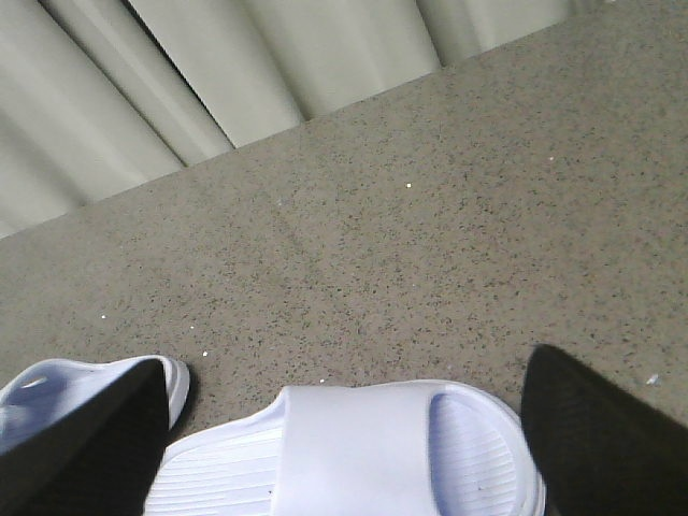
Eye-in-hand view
* **estimated depth of the point at column 474, row 126:** 48.1cm
* **estimated depth of the point at column 459, row 19:** 55.5cm
* **estimated depth of the point at column 100, row 229:** 65.9cm
* **estimated depth of the point at column 377, row 374:** 34.7cm
* **estimated depth of the point at column 132, row 476:** 9.5cm
* **estimated depth of the point at column 118, row 217:** 66.2cm
